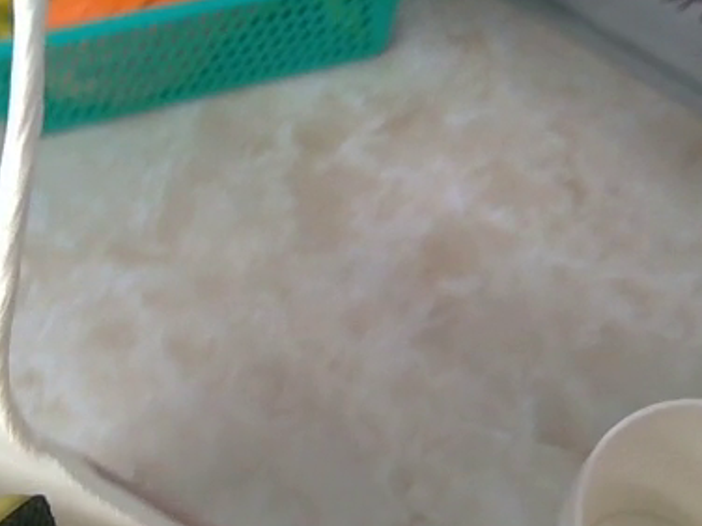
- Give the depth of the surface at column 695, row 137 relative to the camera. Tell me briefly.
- In this image, the depth of the surface at column 695, row 137 is roughly 49.1 cm.
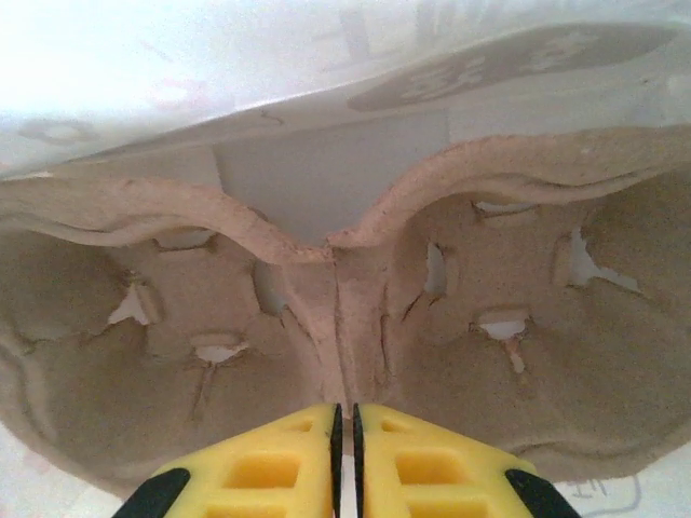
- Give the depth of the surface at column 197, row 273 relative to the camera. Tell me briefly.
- In this image, the depth of the surface at column 197, row 273 is roughly 15.3 cm.
